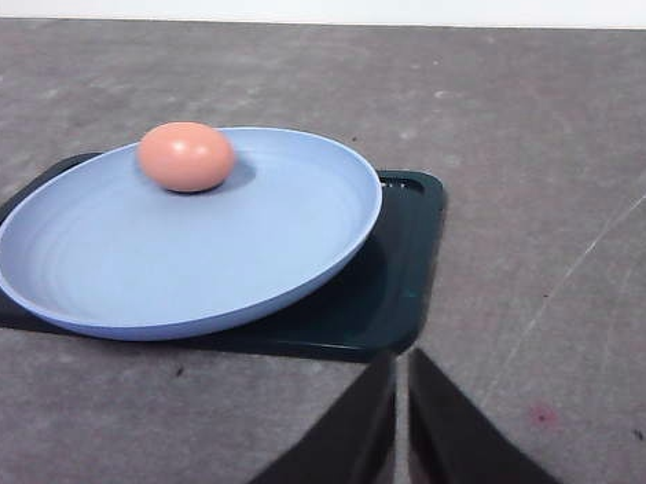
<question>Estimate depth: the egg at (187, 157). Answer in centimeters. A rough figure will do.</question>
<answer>roughly 37 centimeters</answer>
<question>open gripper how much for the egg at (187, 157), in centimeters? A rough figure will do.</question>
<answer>roughly 6 centimeters</answer>
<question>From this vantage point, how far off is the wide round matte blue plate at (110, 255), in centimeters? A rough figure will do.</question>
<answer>roughly 34 centimeters</answer>
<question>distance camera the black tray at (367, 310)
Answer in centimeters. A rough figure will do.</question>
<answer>roughly 30 centimeters</answer>
